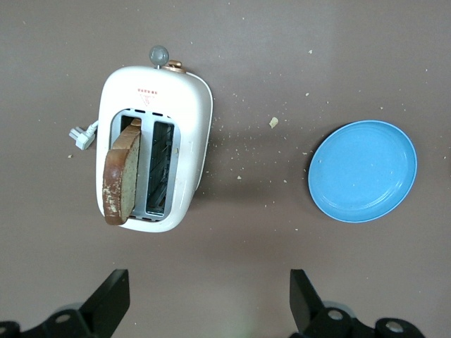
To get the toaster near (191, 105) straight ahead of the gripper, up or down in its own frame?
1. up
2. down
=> 1.
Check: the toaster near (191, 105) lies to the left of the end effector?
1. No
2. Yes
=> 2.
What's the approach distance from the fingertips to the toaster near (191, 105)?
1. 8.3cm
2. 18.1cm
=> 2.
